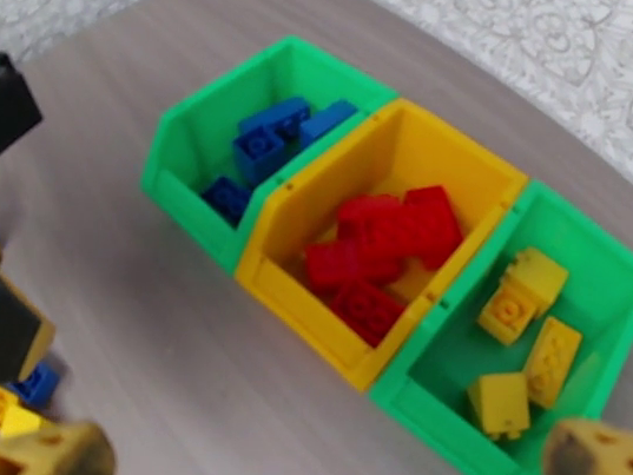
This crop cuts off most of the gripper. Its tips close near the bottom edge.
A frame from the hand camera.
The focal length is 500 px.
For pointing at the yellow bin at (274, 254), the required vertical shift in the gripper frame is down.
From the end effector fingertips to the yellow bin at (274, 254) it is 10.1 in.
